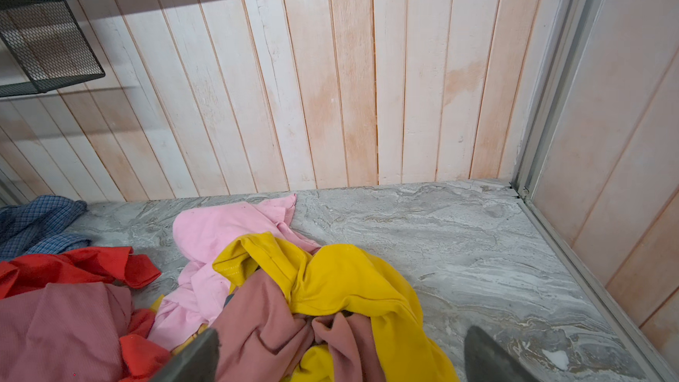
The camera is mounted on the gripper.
the cloth seen at x=205, y=228 sideways correction (centimeters) = 19.0 to the left
distance, fingertips to the dusty-rose garment seen at x=266, y=337 (centimeters) = 18.0
the cloth seen at x=205, y=228 axial distance ahead of gripper (centimeters) = 25.1
the mustard-yellow garment seen at x=339, y=279 forward separation from the gripper tips along the gripper's pointing direction (centimeters) = 14.3
